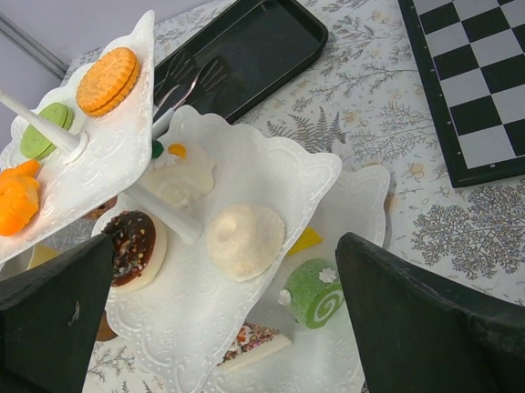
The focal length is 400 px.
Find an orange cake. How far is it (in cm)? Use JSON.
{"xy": [12, 198], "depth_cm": 22.3}
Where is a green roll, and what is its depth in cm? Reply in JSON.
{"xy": [313, 290], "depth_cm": 33.5}
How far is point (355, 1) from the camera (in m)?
0.550
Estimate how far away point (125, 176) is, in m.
0.190
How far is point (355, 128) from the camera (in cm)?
44.9
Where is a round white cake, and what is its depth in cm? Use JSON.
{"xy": [244, 237], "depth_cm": 25.5}
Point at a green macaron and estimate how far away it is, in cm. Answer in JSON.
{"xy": [32, 142], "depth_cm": 26.8}
